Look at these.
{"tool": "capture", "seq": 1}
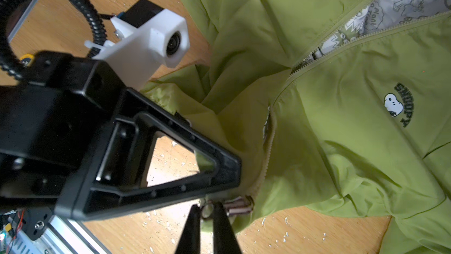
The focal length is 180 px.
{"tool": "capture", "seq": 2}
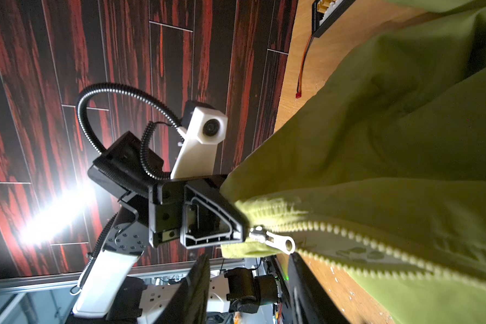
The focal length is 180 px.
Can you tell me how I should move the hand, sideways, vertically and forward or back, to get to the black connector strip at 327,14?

15.6 cm right, 16.1 cm up, 35.5 cm forward

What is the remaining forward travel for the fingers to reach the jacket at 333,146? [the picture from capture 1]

About 16.8 cm

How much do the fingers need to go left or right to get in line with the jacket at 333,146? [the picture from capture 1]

20.7 cm right

